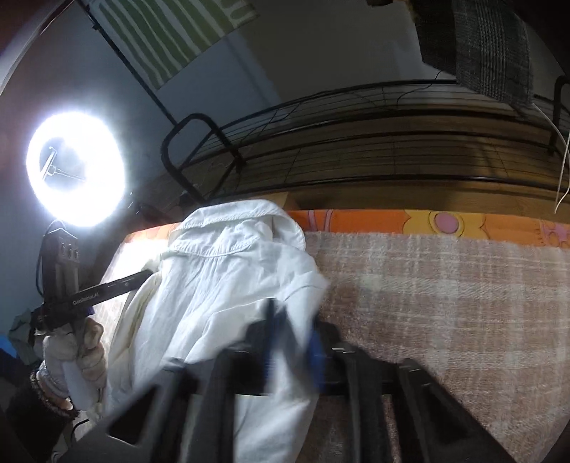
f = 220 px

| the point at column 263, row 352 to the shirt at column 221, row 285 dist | 88 millimeters |
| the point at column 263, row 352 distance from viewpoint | 78 millimeters |
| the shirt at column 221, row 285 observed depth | 157 millimeters |
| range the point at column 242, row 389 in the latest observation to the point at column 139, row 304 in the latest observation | 187 millimeters |
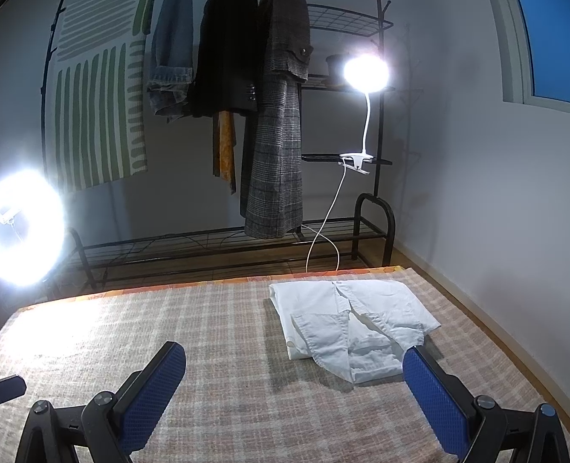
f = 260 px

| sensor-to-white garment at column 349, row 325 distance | 389 millimeters |
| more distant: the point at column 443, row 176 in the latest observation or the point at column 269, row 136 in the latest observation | the point at column 443, row 176 in the latest observation |
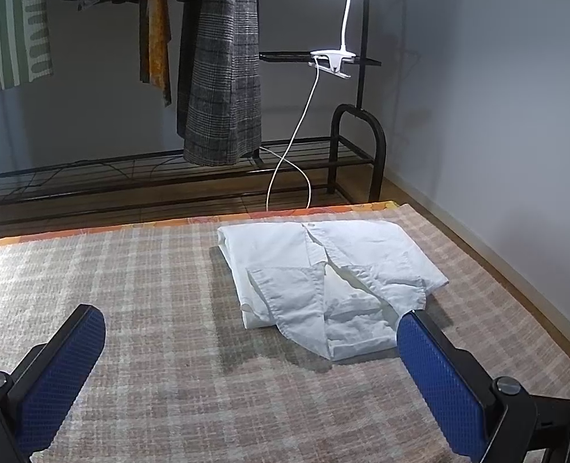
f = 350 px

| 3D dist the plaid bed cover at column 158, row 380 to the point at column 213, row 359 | 59 millimeters |
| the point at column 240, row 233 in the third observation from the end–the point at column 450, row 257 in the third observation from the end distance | 142 millimeters |
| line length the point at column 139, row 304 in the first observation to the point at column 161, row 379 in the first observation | 171 millimeters |
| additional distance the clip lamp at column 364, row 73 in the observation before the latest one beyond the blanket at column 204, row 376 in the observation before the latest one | 369 millimeters |
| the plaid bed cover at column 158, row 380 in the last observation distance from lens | 307 millimeters |
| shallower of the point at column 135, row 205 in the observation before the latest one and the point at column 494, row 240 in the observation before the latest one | the point at column 494, row 240 in the observation before the latest one |
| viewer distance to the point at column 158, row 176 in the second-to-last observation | 1222 millimeters |
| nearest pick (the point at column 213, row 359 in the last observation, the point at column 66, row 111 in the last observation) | the point at column 213, row 359 in the last observation |
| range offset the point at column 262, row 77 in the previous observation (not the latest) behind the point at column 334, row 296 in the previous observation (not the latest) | 172 millimeters |
